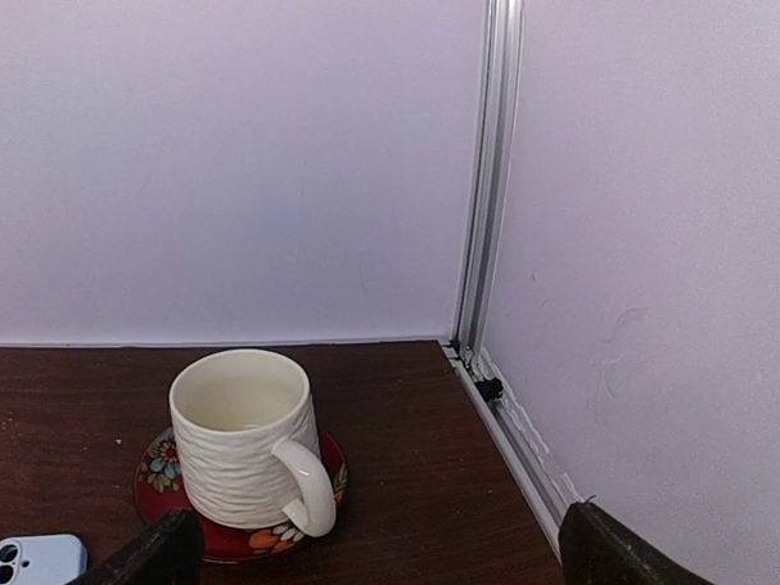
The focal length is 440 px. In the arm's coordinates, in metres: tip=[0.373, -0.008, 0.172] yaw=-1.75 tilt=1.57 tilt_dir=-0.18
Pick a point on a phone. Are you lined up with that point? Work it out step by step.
Phone: at (32, 562)
Where the gripper would land if lowered straight down: below the image
Offset right in the image ≈ -0.220 m
Offset up in the image ≈ 0.040 m
Image right, in the arm's axes = (cos(yaw), sin(yaw)) = (cos(-1.75), sin(-1.75)) = (-0.178, -0.984)
Image up, in the arm's axes = (-sin(yaw), cos(yaw)) = (0.984, -0.178)
Move = offset right × image right + offset up × image up = -0.220 × (-0.178, -0.984) + 0.040 × (0.984, -0.178) = (0.079, 0.209) m
Goal = tip + move = (0.373, -0.008) + (0.079, 0.209) = (0.452, 0.201) m
Length of the move = √(0.079² + 0.209²) = 0.223 m
Lined up (within 0.02 m)? 0.223 ≥ 0.02, so no
